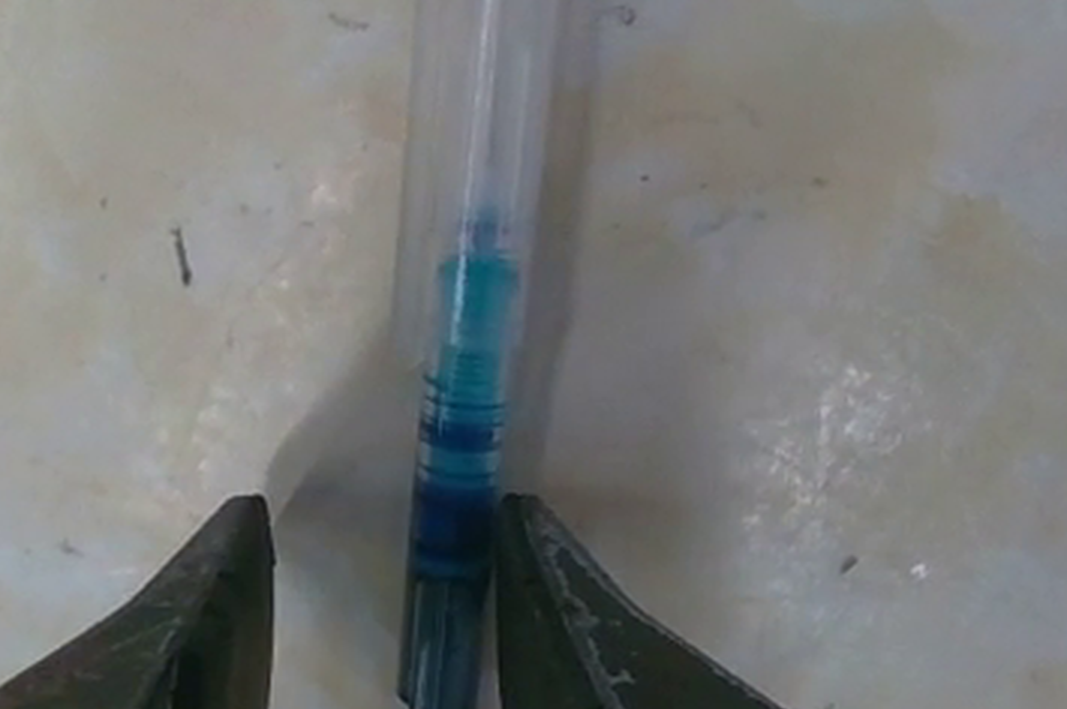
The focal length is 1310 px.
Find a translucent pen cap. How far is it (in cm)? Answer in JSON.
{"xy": [488, 31], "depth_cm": 14.0}
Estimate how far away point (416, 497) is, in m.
0.15
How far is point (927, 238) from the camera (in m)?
0.14
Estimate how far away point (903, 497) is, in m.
0.14
